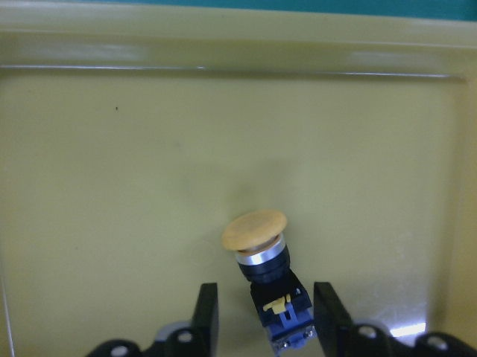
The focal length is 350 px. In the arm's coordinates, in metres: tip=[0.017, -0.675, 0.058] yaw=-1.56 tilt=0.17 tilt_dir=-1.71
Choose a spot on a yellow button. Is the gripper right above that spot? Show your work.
Yellow button: at (254, 228)
Spot straight below the gripper: (253, 279)
Error right in the picture: about 0.001 m
Error up in the picture: about 0.027 m
Picture right, in the arm's axes = (cos(yaw), sin(yaw)) = (cos(-1.56), sin(-1.56)) = (0.011, -1.000)
Picture up, in the arm's axes = (-sin(yaw), cos(yaw)) = (1.000, 0.011)
Move = error right * picture right + error up * picture up = 0.001 * (0.011, -1.000) + 0.027 * (1.000, 0.011) = (0.027, -0.001) m
Target = tip + move = (0.017, -0.675) + (0.027, -0.001) = (0.044, -0.676) m
Distance to move = sqrt(0.027^2 + (-0.001)^2) = 0.027 m
Lined up (within 0.02 m)? 0.027 >= 0.02, so no
